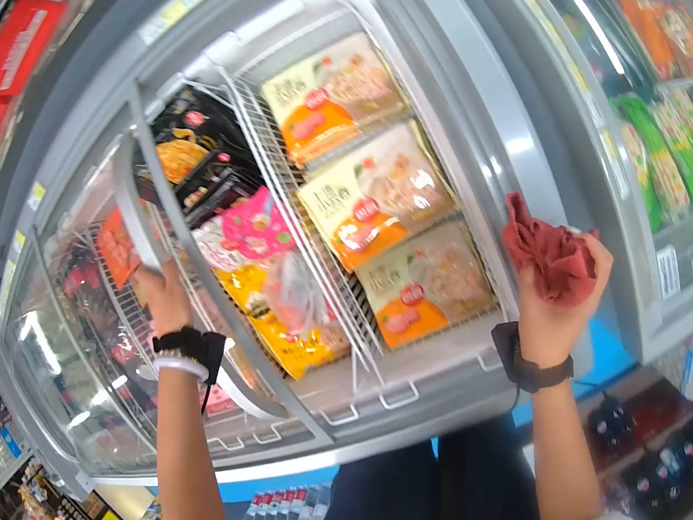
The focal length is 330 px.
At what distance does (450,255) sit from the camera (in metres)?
0.623

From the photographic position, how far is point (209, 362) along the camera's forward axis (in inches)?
15.05

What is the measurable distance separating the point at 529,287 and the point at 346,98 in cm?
47.3

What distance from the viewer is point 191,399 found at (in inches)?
12.39

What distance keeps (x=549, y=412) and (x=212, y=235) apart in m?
0.619

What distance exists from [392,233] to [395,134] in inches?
7.22

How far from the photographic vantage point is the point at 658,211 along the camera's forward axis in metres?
0.379

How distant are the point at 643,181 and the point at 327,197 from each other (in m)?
0.552

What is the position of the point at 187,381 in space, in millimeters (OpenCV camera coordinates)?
(-183, 130, 320)

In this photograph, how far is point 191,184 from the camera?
0.603 meters

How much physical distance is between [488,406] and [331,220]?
0.415m

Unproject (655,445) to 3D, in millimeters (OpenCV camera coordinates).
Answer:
(1114, 674, 646)

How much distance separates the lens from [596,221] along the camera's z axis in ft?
1.094

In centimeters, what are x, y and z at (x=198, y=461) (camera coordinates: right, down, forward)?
(-16.6, 20.4, 27.4)

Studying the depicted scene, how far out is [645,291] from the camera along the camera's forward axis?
29.0 cm

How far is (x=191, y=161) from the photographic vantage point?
1.935 feet

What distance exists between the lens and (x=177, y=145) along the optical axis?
1.771 feet

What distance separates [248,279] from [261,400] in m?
0.324
